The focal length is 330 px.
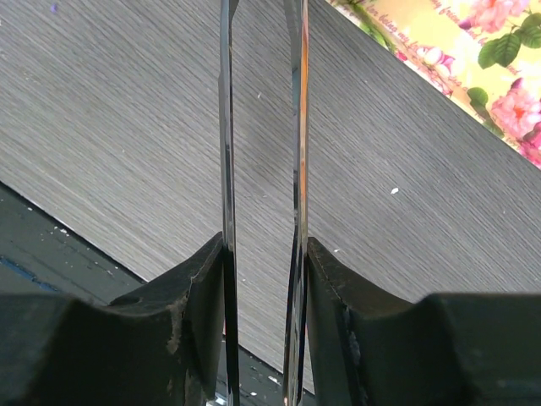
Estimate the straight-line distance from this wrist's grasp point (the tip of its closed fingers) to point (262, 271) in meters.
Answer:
0.121

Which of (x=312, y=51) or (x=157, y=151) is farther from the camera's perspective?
(x=157, y=151)

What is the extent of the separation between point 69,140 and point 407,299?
0.926 ft

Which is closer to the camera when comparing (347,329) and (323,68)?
(347,329)

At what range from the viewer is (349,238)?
0.249 meters

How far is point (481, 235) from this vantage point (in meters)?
0.243

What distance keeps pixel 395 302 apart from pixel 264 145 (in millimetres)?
165

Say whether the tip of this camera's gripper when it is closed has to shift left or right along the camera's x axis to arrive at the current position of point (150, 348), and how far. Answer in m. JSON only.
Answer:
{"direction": "left", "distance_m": 0.017}

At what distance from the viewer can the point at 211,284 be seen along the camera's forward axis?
10.2 centimetres

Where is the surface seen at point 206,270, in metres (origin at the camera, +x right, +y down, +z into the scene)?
(-0.020, 0.020, 0.100)

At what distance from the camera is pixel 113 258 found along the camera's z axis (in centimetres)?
26.6

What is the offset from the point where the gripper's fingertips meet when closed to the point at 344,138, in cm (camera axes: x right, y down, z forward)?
(5.1, -6.1, 7.0)

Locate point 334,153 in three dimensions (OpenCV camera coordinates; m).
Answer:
(0.042, -0.033, 0.224)

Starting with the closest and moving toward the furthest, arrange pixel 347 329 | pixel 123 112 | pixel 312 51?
1. pixel 347 329
2. pixel 312 51
3. pixel 123 112

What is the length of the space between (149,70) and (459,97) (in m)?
0.189

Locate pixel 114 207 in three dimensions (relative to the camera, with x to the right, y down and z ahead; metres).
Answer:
(-0.118, 0.004, 0.248)

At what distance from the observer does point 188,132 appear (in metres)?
0.222

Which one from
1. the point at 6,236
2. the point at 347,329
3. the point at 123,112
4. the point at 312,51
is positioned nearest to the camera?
the point at 347,329

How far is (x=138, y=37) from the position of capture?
20.0cm

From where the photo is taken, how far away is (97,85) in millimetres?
213

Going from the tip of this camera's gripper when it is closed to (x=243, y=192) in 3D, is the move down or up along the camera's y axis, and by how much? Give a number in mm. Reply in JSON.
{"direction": "up", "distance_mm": 25}

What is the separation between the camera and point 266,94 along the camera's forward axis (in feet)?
0.690

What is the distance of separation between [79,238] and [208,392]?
20.9cm

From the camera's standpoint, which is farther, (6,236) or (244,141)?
(6,236)

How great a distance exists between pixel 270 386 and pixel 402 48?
0.302m

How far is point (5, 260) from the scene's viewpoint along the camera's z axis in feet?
0.883

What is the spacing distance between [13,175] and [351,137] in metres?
0.245
